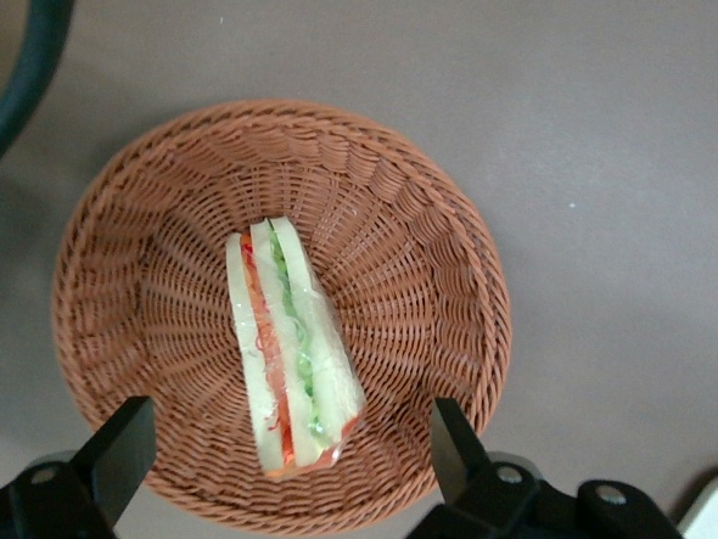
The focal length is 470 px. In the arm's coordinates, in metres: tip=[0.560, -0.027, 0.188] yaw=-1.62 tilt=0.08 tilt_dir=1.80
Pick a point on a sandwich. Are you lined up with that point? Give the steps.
Sandwich: pixel (286, 337)
Spot straight below the gripper: (327, 298)
Gap right in the image ~ -0.021 m
Gap up in the image ~ -0.015 m
Image right, in the arm's axes = (cos(yaw), sin(yaw)) = (cos(-1.62), sin(-1.62)) = (-0.049, -0.999)
Image up, in the arm's axes = (-sin(yaw), cos(yaw)) = (0.999, -0.049)
Move = gap right * image right + gap up * image up = -0.021 * (-0.049, -0.999) + (-0.015) * (0.999, -0.049) = (-0.014, 0.022) m
Goal = tip + move = (0.560, -0.027) + (-0.014, 0.022) = (0.546, -0.005) m
Distance to move = sqrt((-0.014)**2 + 0.022**2) = 0.026 m
Lined up (within 0.02 m)? 0.026 >= 0.02, so no
